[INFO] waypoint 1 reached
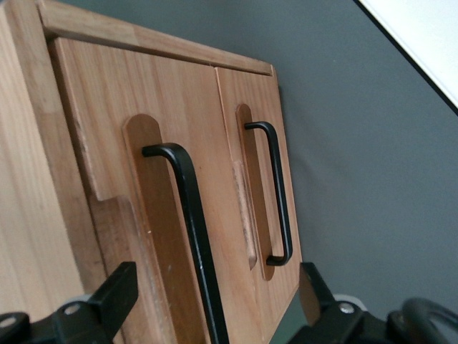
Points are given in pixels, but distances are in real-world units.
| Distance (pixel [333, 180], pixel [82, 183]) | 34.6 cm |
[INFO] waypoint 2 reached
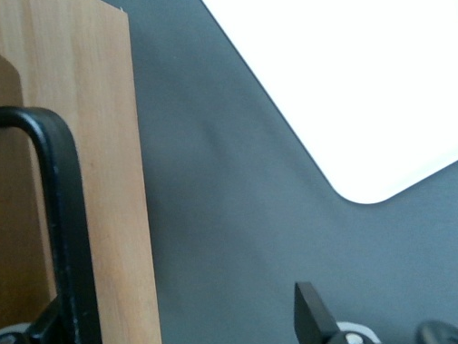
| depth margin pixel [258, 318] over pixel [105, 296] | 21.7 cm |
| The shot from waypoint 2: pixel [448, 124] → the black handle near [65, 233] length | 32.1 cm |
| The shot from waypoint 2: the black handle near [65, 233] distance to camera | 10.9 cm |
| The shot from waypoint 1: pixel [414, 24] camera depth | 30.9 cm |
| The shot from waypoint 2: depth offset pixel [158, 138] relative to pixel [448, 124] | 10.4 cm |
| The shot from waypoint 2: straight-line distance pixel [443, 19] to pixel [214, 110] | 22.2 cm |
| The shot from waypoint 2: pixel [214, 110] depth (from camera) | 38.4 cm |
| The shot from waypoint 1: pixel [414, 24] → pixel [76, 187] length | 37.5 cm |
